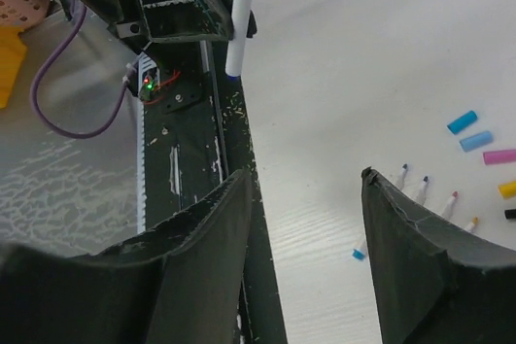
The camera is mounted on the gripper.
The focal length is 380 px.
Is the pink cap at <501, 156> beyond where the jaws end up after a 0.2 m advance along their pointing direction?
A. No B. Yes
A. No
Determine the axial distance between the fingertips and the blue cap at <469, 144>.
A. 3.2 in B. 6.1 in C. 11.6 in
B. 6.1 in
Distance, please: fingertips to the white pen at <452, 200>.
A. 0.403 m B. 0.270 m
B. 0.270 m
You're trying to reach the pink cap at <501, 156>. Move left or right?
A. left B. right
B. right
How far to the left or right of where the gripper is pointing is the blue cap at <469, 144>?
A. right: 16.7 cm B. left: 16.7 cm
A. right: 16.7 cm
